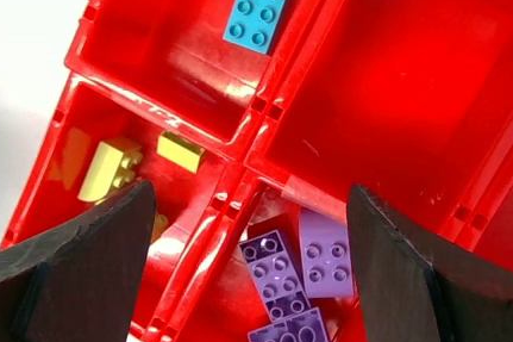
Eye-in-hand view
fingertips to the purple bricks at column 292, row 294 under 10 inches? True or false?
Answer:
true
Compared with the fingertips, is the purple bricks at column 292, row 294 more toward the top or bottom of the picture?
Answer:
The purple bricks at column 292, row 294 is closer to the bottom edge than the fingertips.
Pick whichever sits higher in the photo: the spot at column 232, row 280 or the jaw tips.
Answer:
In the photo, the jaw tips appear higher than the spot at column 232, row 280.
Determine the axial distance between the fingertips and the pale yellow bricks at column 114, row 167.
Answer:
The pale yellow bricks at column 114, row 167 is 4.4 inches ahead.
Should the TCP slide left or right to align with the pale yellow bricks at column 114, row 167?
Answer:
It's left for the pale yellow bricks at column 114, row 167.
